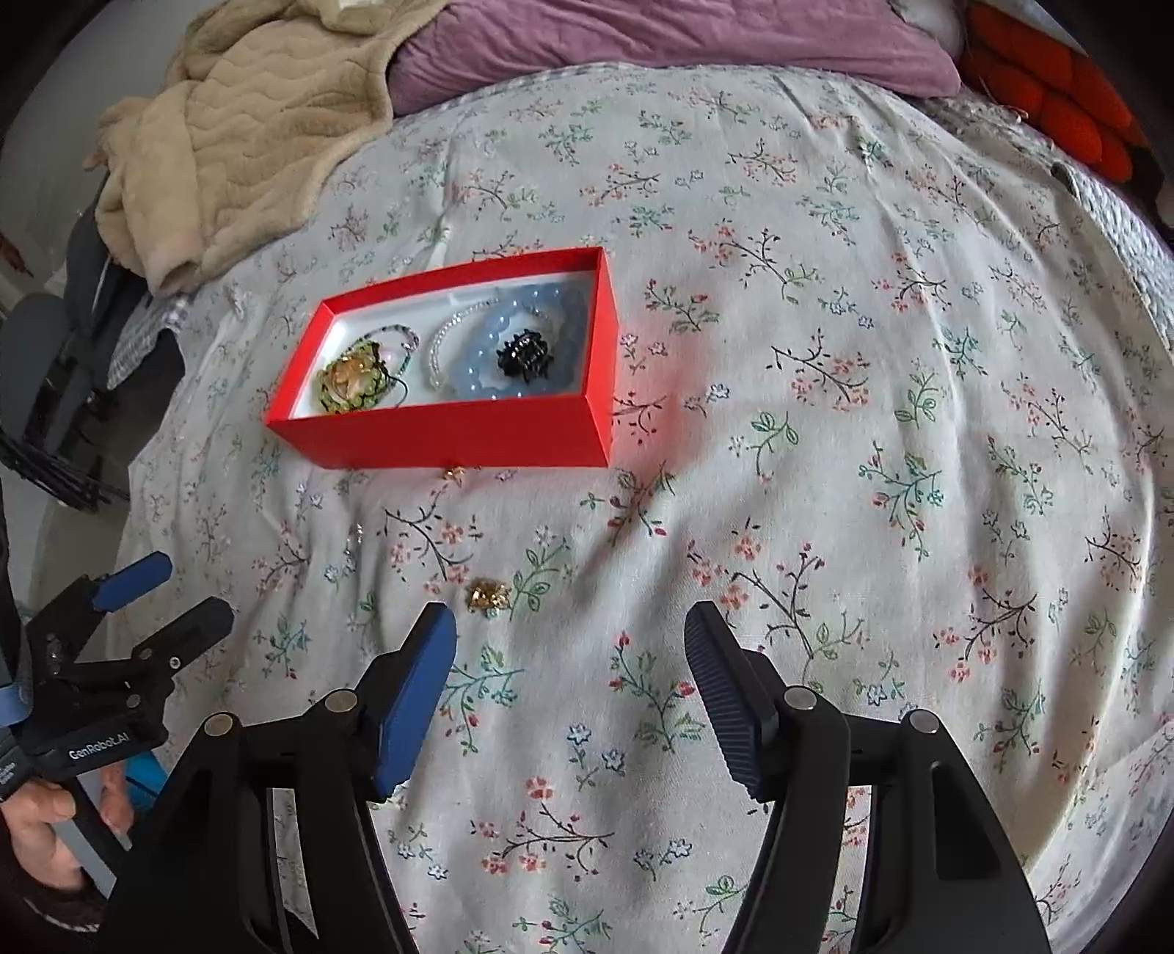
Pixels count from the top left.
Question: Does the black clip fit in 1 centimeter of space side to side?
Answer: No.

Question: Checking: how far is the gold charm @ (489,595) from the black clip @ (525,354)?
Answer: ~10.9 centimeters.

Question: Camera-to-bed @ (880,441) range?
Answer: ~17.4 centimeters.

